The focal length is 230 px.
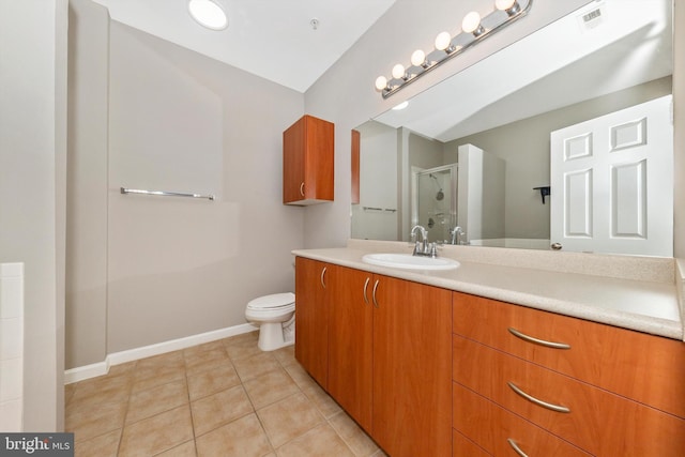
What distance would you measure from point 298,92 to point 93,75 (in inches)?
64.7

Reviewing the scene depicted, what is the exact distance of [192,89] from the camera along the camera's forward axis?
201 centimetres

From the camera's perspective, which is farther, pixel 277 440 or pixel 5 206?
pixel 277 440

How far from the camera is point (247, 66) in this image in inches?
86.9

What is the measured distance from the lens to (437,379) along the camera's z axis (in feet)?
2.59

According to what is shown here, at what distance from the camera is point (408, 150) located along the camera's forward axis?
5.14ft

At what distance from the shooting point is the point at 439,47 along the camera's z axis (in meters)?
1.28

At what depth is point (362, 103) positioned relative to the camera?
1.88 meters

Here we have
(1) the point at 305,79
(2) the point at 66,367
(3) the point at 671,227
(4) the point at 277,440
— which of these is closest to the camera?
(3) the point at 671,227

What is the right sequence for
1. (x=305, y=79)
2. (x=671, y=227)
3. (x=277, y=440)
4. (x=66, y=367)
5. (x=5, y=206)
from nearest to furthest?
(x=671, y=227) < (x=5, y=206) < (x=277, y=440) < (x=66, y=367) < (x=305, y=79)

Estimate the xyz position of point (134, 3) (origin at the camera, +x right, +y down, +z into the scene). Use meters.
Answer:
(-1.43, -1.55, 1.59)

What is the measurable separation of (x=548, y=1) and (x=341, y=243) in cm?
178

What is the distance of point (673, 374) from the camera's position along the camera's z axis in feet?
1.37

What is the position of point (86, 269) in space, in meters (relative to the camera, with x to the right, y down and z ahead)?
(-1.79, 0.28, 1.61)

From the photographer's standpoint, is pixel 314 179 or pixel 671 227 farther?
pixel 314 179

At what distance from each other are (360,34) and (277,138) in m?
1.18

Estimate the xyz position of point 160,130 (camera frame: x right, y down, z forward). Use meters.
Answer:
(-1.48, -0.80, 1.87)

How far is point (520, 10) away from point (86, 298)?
3.03m

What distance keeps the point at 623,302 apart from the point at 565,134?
2.36 feet

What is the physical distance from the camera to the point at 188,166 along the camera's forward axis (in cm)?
198

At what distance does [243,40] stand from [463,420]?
2.71 metres

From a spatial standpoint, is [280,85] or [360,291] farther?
[280,85]

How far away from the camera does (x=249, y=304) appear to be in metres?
1.89
